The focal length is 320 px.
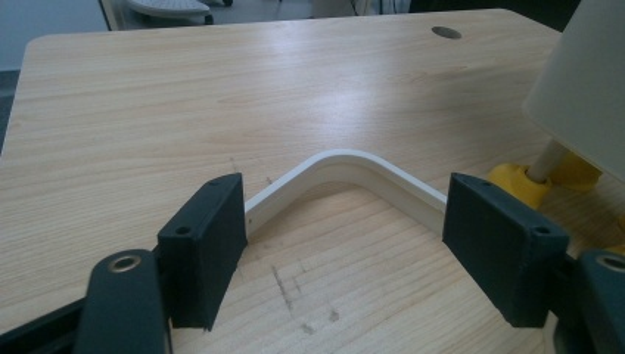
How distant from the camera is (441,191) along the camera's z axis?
0.254m

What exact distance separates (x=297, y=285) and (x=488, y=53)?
46.2 centimetres

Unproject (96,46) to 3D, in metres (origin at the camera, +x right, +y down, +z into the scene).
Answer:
(-0.242, -0.145, 0.354)

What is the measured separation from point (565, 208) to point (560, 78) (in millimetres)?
123

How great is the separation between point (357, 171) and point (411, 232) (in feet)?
0.186

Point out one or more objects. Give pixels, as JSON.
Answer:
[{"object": "ring", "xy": [354, 162]}]

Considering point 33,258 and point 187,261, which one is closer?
point 187,261

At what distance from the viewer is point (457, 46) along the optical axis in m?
0.477

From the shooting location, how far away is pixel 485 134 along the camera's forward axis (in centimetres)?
31.8

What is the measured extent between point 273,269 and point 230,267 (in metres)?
0.107

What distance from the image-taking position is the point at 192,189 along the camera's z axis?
0.226 meters

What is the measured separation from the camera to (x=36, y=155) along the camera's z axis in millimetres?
232

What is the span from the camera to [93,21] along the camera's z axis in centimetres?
120.4

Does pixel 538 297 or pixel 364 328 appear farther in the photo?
pixel 364 328

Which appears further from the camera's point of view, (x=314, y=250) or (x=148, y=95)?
(x=148, y=95)

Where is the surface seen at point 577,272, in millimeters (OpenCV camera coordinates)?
(53, 19, 64)

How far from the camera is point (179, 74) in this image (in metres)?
0.331

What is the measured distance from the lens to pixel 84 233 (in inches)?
7.58
